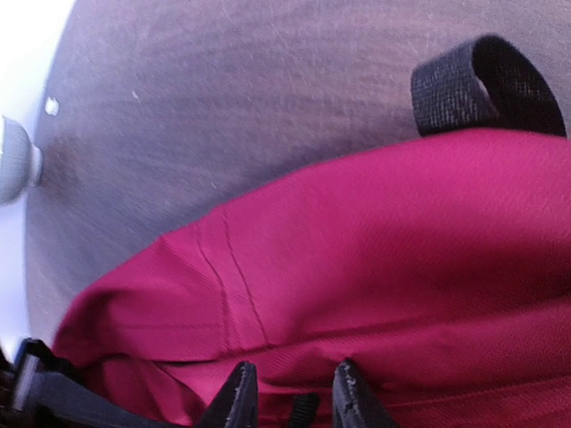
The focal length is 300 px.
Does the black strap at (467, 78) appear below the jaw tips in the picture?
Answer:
no
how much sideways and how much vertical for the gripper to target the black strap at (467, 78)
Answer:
1.7 inches right, 3.7 inches up
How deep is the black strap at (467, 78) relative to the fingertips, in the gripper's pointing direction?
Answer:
0.3 inches
